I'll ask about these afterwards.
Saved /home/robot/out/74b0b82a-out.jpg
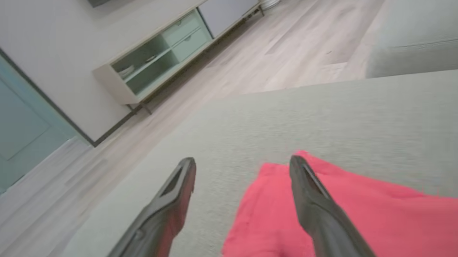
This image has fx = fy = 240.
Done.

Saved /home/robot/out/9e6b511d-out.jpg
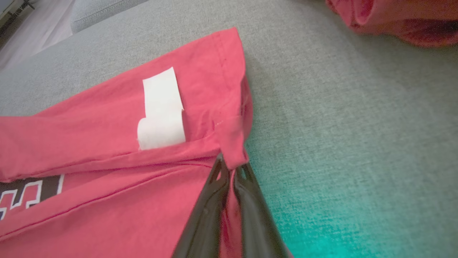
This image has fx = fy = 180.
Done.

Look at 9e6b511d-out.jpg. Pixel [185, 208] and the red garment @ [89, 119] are 4 inches apart.
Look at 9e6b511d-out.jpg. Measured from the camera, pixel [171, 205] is 4 inches away.
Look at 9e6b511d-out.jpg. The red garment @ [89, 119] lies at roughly 5 inches from the camera.
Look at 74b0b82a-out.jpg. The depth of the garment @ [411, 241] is 5 inches.
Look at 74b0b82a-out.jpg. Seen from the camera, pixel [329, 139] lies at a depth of 10 inches.
